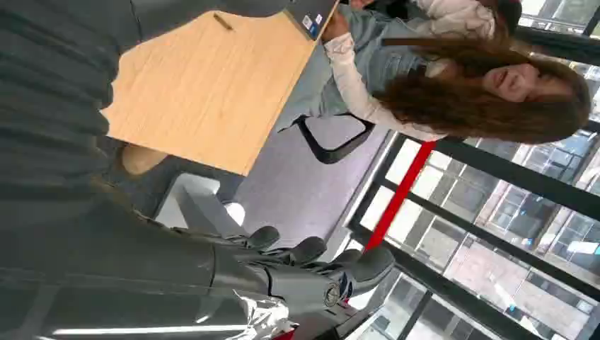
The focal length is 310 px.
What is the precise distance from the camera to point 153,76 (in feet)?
1.355

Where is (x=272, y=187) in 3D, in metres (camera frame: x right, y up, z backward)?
(-0.210, -0.112, -2.251)

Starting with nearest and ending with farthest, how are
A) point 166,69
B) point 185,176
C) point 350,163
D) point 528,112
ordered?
1. point 166,69
2. point 528,112
3. point 185,176
4. point 350,163

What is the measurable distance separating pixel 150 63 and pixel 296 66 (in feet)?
0.998

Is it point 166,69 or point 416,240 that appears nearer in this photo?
point 166,69

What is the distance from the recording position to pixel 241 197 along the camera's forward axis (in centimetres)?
202.9

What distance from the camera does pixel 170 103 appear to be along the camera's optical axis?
44.9 cm

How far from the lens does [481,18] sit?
30.50 inches

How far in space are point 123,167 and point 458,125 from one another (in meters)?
1.290

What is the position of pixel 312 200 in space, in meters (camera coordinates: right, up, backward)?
(0.108, -0.267, -2.854)

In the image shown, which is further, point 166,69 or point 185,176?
point 185,176

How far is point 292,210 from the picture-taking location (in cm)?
264.1

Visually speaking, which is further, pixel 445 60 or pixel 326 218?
pixel 326 218

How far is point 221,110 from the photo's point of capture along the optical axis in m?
0.529

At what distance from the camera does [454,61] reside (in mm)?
809

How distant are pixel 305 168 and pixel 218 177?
2.974 feet

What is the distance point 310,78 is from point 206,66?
1.195 ft

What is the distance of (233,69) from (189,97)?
90 millimetres

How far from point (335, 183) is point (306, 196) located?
1.597 feet

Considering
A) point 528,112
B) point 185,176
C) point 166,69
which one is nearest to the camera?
point 166,69

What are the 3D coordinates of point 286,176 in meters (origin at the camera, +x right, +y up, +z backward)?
(-0.105, -0.030, -2.342)

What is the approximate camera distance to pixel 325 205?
316.5 cm

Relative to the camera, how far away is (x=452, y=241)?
313.1 cm
